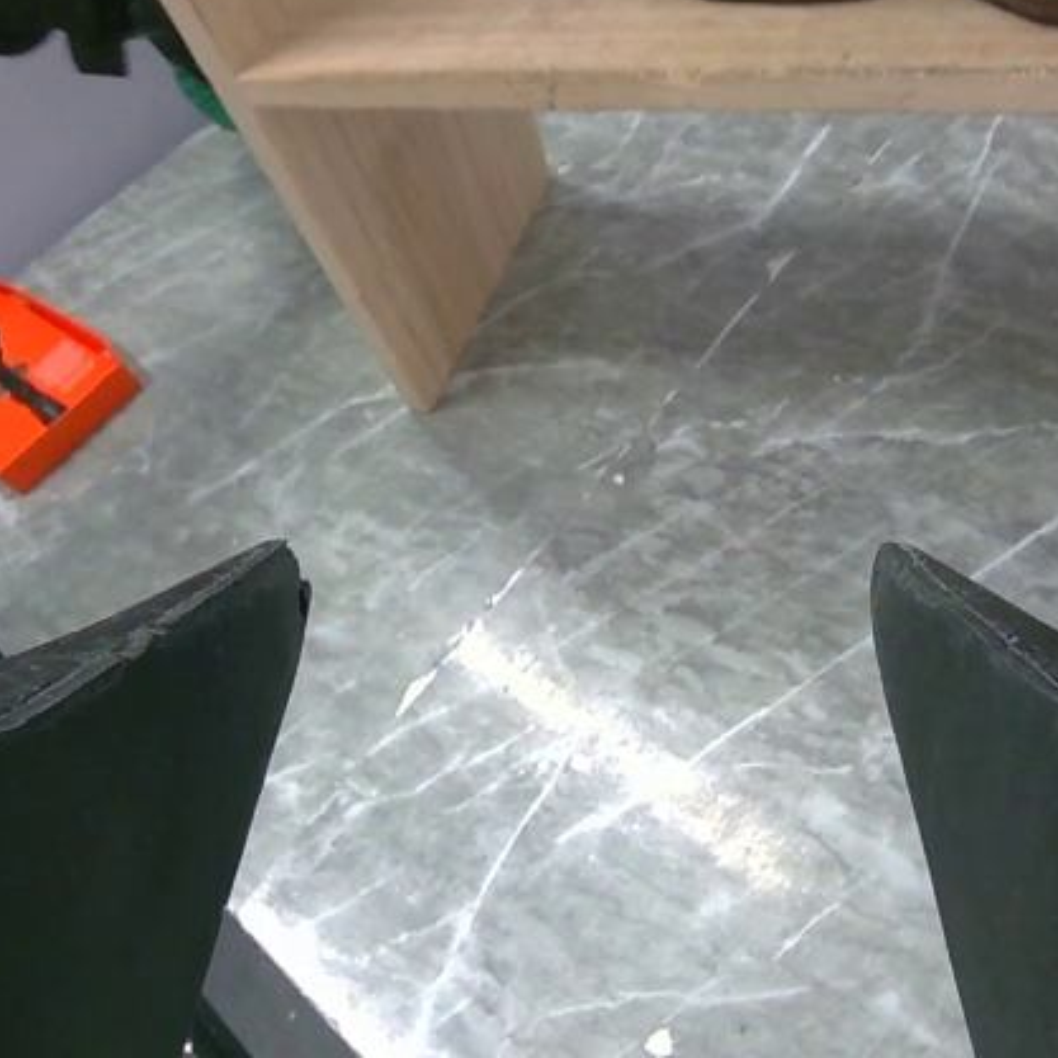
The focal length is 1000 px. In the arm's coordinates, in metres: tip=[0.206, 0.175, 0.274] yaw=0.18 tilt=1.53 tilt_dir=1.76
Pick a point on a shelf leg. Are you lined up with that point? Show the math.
Shelf leg: at (409, 201)
Where the gripper would land, going straight down: (782, 940)
Gap right in the picture ≈ -0.147 m
Gap up in the picture ≈ 0.328 m
Picture right, in the arm's axes = (cos(yaw), sin(yaw)) = (cos(0.18), sin(0.18)) = (0.984, 0.179)
Picture up, in the arm's axes = (-sin(yaw), cos(yaw)) = (-0.179, 0.984)
Move = gap right * picture right + gap up * picture up = -0.147 * (0.984, 0.179) + 0.328 * (-0.179, 0.984) = (-0.203, 0.296) m
Target = tip + move = (0.206, 0.175) + (-0.203, 0.296) = (0.003, 0.471) m
Length of the move = sqrt((-0.203)^2 + 0.296^2) = 0.359 m
Lined up (within 0.02 m)? 0.359 >= 0.02, so no
